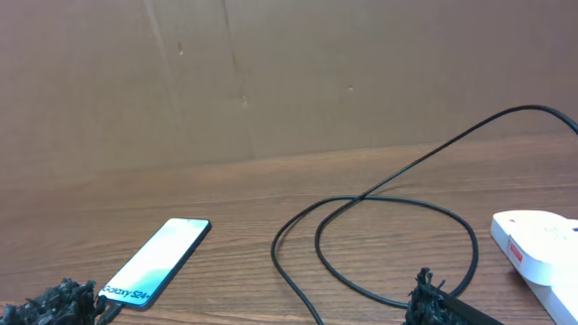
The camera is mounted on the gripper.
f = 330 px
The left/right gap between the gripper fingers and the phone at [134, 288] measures fourteen centimetres to the left.
